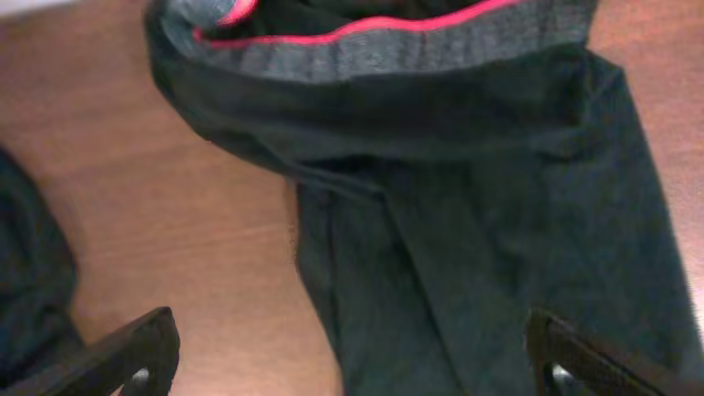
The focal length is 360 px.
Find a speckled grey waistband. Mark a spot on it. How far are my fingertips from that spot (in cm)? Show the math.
Where the fingertips would meet: pixel (349, 325), depth ≈ 9.5 cm
Speckled grey waistband: pixel (531, 25), depth ≈ 25.7 cm
Forward = object depth - fingertip depth = 25.7 - 9.5 = 16.2 cm
Right of the fingertips ≈ 13.1 cm
Down from the fingertips ≈ -15.9 cm
Total distance = √(forward² + right² + down²) = √(16.2² + 13.1² + (-15.9)²) = 26.2 cm
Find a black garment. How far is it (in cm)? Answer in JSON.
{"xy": [40, 339], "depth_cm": 27.7}
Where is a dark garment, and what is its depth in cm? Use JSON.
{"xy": [458, 146], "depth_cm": 26.2}
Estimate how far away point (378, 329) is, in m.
0.273
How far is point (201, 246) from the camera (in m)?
0.295
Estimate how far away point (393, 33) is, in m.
0.265
